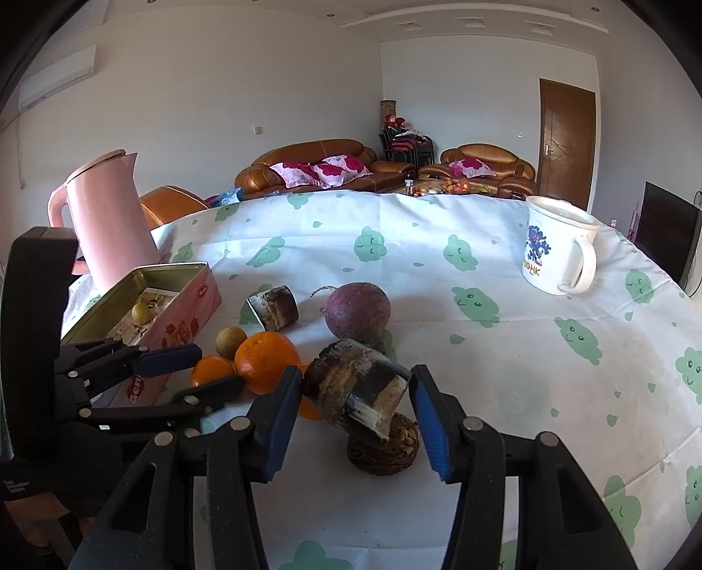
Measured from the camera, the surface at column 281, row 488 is 12.3 centimeters away.
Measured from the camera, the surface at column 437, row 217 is 35.6 centimeters away.
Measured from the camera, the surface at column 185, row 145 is 182.9 centimeters away.
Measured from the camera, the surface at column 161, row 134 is 158.8 centimeters away.
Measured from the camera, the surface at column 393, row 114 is 367.7 centimeters away.
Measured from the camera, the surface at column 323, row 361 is 11.0 centimeters away.
